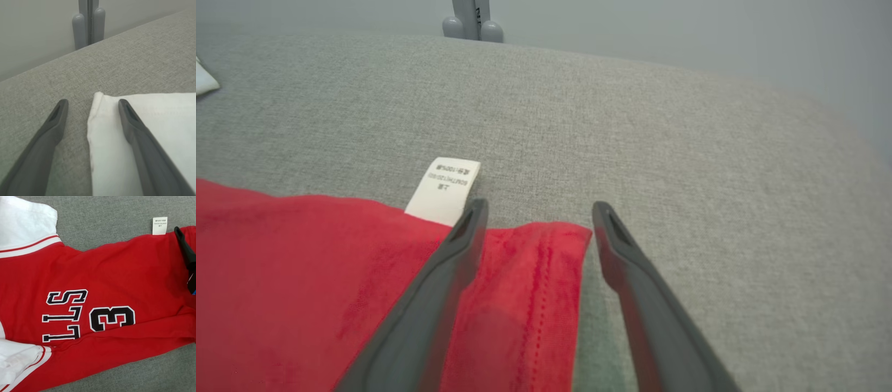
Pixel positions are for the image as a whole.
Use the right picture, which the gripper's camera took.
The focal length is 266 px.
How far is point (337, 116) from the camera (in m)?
0.15
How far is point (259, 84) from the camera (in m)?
0.16
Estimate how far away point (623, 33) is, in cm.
44.4
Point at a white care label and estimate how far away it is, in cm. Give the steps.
Position in the image: (443, 190)
Endpoints: (429, 221), (454, 158)
Span in the image = sqrt((454 - 429)^2 + (221 - 158)^2) = 68 px
True span ≈ 3.0 cm
Depth = focal length * true span / span in the image = 266 * 3.0 / 68 = 11.7 cm
